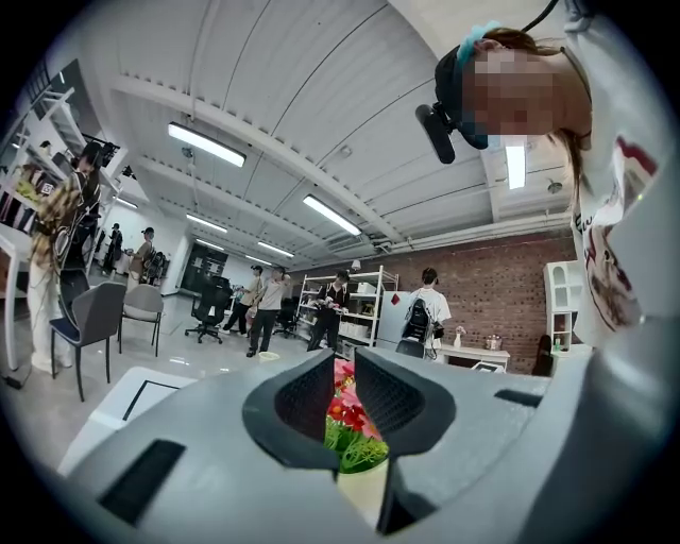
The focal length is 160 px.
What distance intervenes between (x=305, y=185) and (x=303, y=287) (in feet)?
11.187

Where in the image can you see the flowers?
(347, 418)

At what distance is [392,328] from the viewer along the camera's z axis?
257.6 centimetres

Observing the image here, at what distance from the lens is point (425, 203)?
2420mm

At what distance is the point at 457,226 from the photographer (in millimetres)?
2738

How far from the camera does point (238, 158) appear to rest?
64.06 inches

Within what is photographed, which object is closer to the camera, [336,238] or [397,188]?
[397,188]

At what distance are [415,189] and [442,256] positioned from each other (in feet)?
4.751

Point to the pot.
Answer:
(367, 494)

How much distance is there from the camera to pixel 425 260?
3124mm

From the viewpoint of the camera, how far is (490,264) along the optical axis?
7.085 feet

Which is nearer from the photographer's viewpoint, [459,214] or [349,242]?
[459,214]

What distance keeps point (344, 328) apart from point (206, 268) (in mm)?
5309

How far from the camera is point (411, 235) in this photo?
137.18 inches

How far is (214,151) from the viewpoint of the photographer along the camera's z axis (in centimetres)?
147.0

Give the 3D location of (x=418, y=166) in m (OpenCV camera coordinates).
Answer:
(1.011, -1.369, 1.806)

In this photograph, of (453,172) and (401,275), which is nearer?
(453,172)

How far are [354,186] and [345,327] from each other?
2758 millimetres

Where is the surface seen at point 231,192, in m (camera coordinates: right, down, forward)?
(-2.486, -1.716, 2.991)
